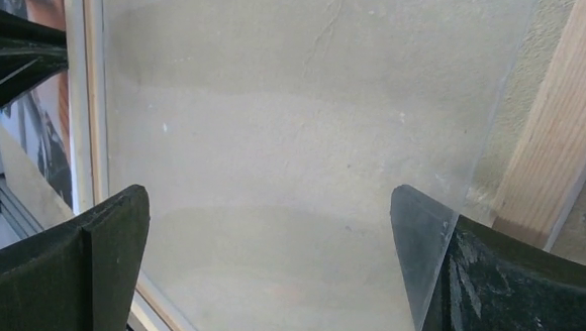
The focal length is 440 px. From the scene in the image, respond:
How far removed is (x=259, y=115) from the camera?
22.6cm

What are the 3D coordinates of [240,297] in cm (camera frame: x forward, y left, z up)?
(27.9, 3.3, -8.3)

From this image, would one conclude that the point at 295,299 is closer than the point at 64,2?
Yes

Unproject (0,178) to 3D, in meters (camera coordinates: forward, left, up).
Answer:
(0.693, 0.478, -0.021)

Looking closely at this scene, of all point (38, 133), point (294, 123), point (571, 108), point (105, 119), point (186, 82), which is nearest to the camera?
point (571, 108)

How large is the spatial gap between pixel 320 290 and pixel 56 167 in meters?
0.36

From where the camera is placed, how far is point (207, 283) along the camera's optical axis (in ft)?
0.99

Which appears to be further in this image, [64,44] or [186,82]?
[64,44]

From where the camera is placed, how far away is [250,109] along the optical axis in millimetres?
229

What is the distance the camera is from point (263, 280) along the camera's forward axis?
0.846 feet

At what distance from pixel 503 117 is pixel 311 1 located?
91 mm

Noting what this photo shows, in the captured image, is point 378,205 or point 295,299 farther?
point 295,299

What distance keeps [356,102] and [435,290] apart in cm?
9.2

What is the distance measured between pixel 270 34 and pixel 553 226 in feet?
0.46

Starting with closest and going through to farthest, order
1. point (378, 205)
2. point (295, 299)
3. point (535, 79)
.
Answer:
point (535, 79) → point (378, 205) → point (295, 299)

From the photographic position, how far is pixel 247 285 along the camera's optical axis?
271 millimetres

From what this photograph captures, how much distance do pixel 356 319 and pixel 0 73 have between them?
29.4 cm

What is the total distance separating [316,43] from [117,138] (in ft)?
0.72

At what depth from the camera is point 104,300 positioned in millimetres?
108

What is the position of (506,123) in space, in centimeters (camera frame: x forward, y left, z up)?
(14.5, -6.9, 1.4)

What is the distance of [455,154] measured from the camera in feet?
0.52

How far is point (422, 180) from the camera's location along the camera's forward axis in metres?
0.17

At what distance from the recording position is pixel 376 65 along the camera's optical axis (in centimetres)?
17.2
